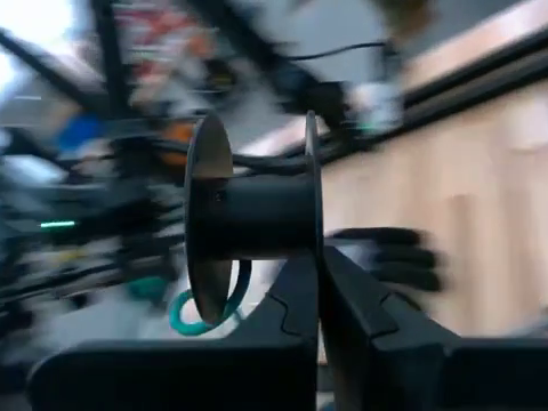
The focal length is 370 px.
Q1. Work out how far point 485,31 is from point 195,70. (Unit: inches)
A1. Somewhere around 151.5 inches.

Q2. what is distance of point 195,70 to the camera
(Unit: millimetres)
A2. Looks like 4020 millimetres.

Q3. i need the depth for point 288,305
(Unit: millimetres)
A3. I'd estimate 69 millimetres.

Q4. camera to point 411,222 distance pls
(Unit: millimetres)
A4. It's about 442 millimetres away.

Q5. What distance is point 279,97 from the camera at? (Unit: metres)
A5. I'd estimate 0.512 metres.

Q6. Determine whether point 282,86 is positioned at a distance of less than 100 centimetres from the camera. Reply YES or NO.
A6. YES

